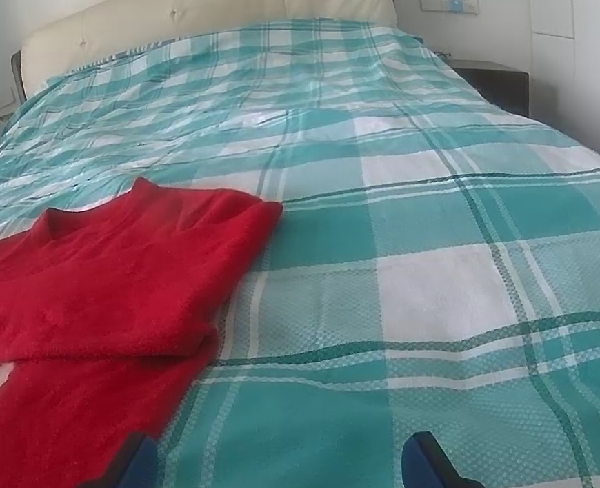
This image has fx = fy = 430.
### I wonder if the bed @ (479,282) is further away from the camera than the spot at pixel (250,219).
No

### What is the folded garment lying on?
It is lying on a bed with a checked cover.

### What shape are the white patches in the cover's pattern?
Roughly rectangular

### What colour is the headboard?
Cream

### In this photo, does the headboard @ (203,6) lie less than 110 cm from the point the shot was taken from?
No

